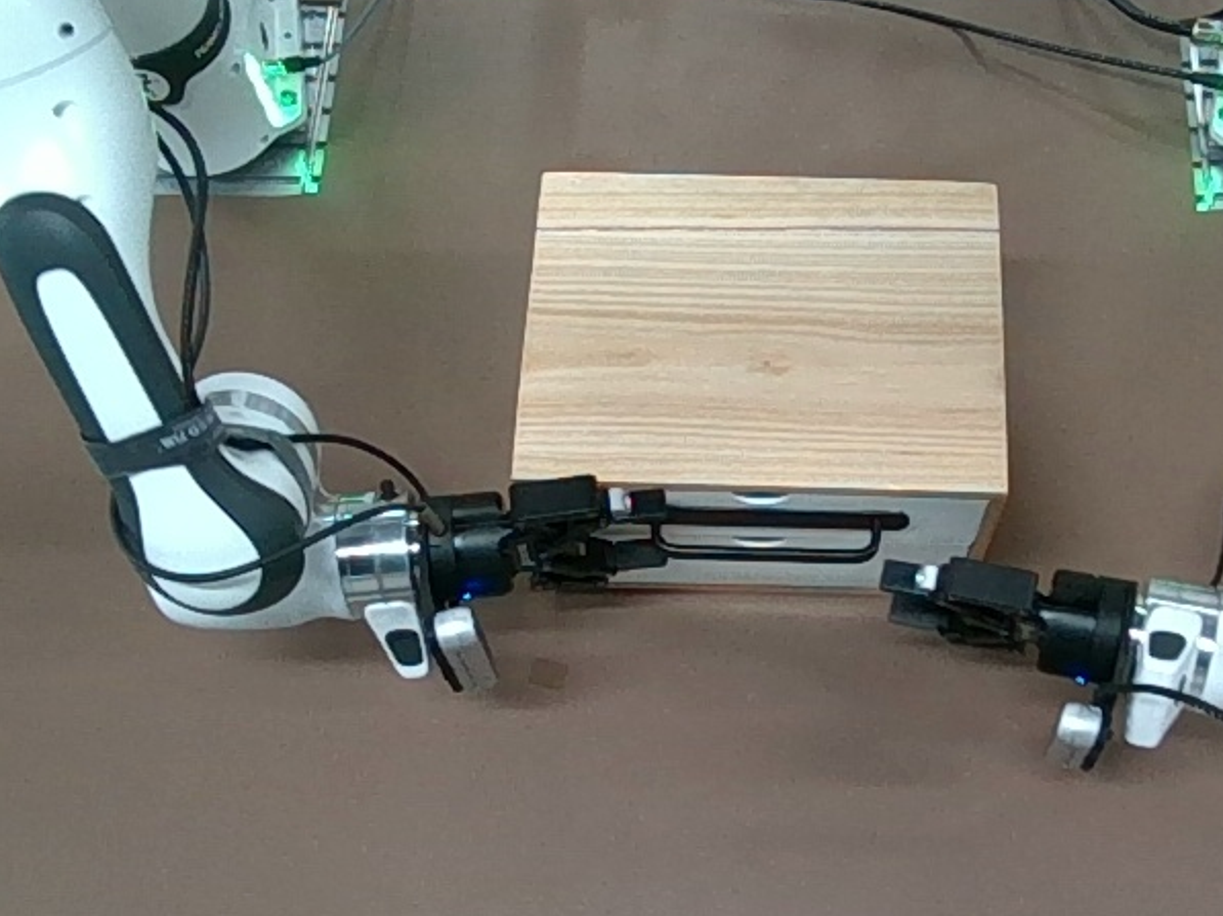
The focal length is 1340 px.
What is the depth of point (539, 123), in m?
1.29
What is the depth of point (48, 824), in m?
1.07
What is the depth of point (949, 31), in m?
1.31
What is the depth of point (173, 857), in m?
1.06
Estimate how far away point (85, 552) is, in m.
1.15
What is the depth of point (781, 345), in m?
0.96
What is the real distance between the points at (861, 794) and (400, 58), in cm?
85.4
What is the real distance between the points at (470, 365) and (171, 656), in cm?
36.1
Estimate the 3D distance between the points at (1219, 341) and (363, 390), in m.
0.77
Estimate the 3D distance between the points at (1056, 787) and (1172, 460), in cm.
32.0
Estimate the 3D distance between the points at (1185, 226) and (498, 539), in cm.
74.1
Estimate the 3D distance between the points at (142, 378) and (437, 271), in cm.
55.7
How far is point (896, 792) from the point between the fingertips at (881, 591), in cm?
20.0
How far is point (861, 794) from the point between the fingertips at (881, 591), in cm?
20.0
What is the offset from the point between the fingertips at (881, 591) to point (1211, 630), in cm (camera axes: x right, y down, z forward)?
20.7, 2.9, -8.6
